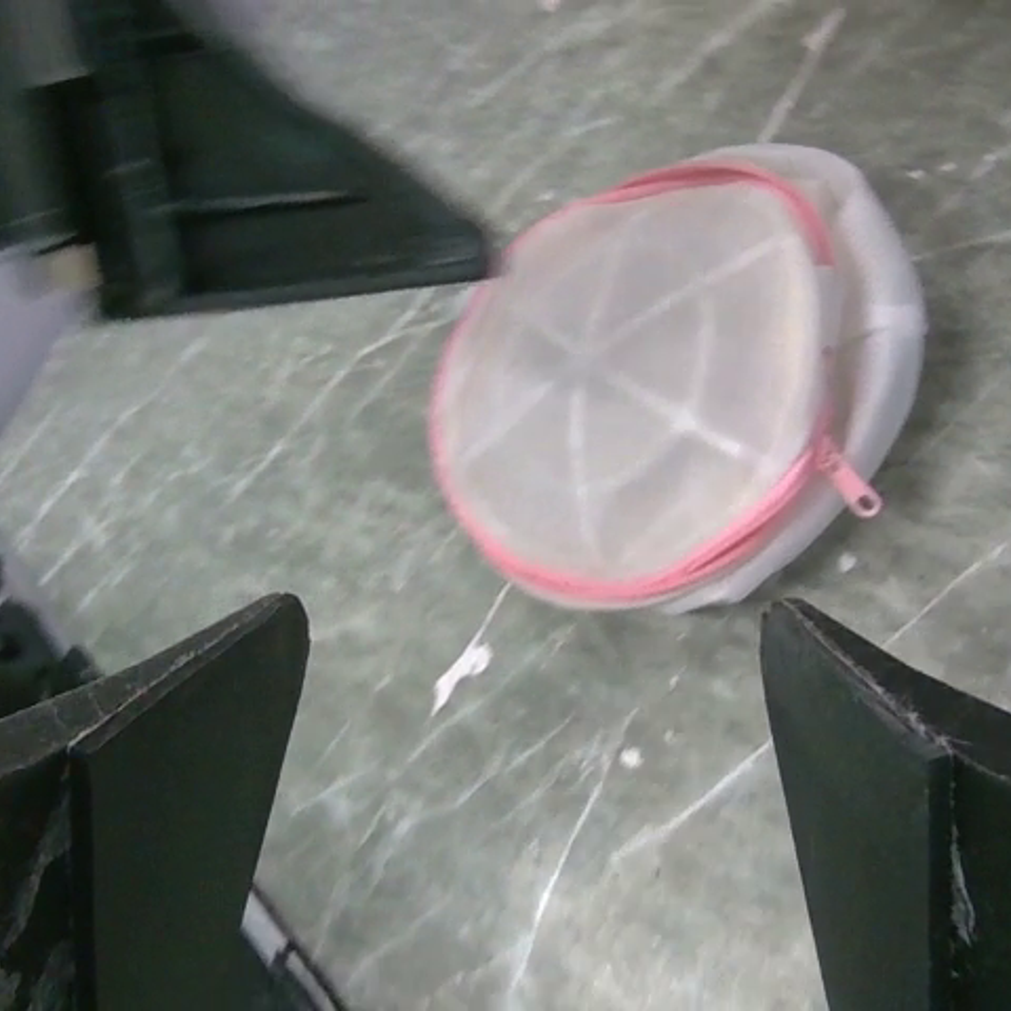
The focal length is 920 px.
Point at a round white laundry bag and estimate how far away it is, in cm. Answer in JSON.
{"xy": [685, 352], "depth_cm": 28.0}
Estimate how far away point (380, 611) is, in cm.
39.0
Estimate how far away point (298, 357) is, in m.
0.494
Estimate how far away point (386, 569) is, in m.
0.397
